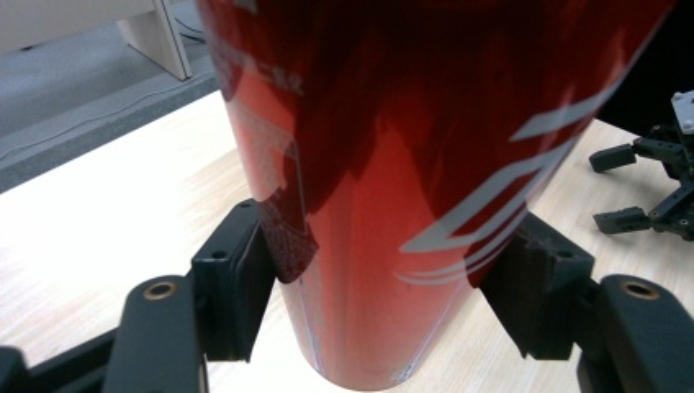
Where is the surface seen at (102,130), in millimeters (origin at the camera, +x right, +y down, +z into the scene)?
(-1004, -274, 1446)

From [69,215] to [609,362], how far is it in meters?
0.428

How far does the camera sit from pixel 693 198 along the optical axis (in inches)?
12.16

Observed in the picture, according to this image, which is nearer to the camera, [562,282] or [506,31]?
[506,31]

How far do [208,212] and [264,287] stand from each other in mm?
295

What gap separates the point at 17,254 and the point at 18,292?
43mm

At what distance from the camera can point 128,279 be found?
1.000 ft

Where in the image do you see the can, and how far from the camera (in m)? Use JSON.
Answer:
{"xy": [385, 189], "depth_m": 0.048}

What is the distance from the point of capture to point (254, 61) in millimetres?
40

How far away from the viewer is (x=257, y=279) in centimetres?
8.2

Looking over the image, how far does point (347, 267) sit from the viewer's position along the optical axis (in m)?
0.062

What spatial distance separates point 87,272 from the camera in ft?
1.007

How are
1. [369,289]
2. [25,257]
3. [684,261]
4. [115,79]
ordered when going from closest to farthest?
[369,289], [25,257], [684,261], [115,79]

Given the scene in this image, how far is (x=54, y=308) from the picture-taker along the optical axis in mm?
285

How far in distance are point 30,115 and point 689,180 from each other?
2.042 m

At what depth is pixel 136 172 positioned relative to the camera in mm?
389

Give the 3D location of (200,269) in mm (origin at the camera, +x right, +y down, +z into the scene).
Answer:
(-29, 14, 69)

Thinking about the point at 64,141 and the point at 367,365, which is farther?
the point at 64,141
